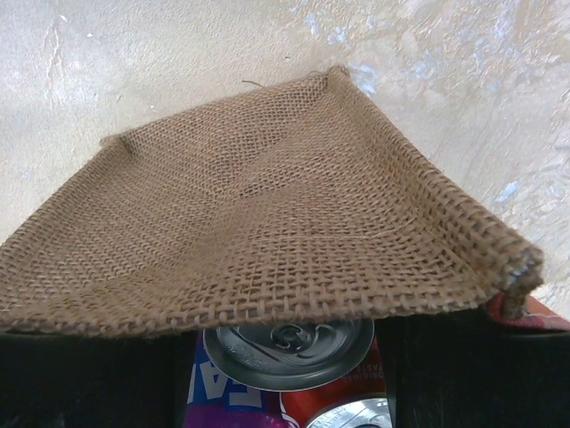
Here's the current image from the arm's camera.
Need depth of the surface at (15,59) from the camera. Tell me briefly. Its depth is about 0.17 metres.
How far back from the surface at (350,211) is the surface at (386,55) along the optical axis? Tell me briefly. About 0.08 metres further away.
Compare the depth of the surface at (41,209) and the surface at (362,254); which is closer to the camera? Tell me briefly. The surface at (362,254), by the look of it.
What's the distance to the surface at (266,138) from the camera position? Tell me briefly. Approximately 0.16 metres.
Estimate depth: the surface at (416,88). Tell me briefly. About 0.19 metres.
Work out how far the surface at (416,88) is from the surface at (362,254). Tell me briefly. They're about 0.15 metres apart.
